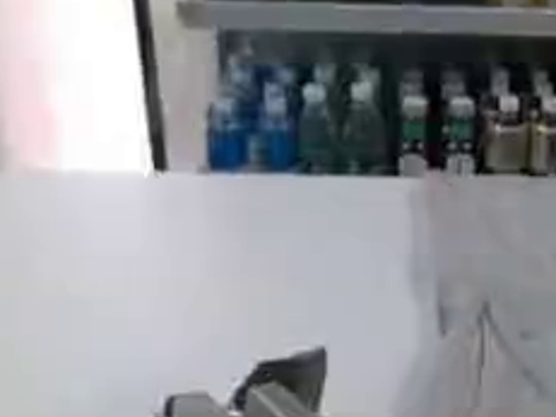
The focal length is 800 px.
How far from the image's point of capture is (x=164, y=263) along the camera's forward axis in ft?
1.269

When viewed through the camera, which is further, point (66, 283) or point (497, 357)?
point (66, 283)

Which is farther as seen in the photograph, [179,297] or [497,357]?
[179,297]

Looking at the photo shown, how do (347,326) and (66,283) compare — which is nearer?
(347,326)

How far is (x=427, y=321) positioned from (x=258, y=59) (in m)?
1.143

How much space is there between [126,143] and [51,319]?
5.478ft

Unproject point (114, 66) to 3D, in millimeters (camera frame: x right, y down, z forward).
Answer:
(-359, -326, 1908)

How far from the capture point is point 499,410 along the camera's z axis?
0.909 feet

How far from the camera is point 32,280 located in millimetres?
383

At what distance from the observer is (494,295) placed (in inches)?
13.45

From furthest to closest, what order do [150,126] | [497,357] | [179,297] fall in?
[150,126] > [179,297] > [497,357]

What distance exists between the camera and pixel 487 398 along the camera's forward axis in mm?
284

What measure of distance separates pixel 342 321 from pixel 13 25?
1.741 meters

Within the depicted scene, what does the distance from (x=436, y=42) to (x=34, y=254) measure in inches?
41.69

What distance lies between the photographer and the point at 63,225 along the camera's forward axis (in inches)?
16.87

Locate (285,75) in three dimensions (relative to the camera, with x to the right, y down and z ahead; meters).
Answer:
(0.017, -0.219, 1.327)

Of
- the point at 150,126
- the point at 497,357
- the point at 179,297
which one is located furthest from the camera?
the point at 150,126

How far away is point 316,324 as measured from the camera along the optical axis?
33.5 centimetres

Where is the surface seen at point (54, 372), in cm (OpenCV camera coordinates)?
(-8.1, 6.1, 32.2)

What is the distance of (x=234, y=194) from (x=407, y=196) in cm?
9.4

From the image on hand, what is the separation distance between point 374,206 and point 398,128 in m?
0.841

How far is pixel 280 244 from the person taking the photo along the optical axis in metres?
0.395

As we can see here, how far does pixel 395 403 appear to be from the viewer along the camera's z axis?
0.942ft
